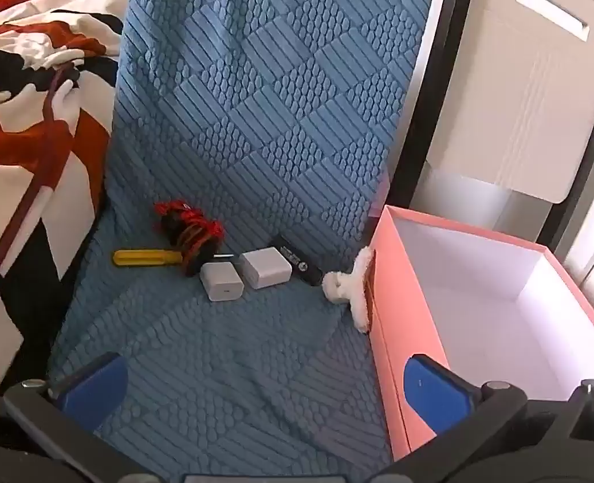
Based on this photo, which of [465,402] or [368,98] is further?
[368,98]

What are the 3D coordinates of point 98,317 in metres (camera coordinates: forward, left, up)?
(0.448, 0.224, -0.085)

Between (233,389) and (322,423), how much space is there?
0.325 ft

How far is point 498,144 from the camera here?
0.577 meters

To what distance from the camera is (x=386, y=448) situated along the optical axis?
1.346ft

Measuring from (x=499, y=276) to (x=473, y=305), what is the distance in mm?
69

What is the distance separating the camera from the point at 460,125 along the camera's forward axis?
1.853 ft

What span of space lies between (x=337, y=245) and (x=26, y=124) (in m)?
0.444

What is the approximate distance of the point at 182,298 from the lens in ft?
1.700

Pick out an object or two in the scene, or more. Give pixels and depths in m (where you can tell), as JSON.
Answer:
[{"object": "blue quilted mat", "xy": [245, 357], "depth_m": 0.467}, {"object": "pink box", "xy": [405, 357]}, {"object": "fluffy white hair clip", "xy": [351, 288], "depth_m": 0.560}]

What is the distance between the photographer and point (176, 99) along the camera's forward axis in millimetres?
525

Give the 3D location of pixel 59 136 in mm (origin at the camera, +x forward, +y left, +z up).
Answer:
(419, 261, 119)

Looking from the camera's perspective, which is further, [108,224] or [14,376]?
[108,224]

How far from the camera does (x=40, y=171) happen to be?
37.8 cm

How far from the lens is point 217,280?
1.739 feet

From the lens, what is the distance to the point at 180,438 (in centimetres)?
36.8

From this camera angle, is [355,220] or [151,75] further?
[355,220]

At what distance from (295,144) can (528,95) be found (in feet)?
1.152
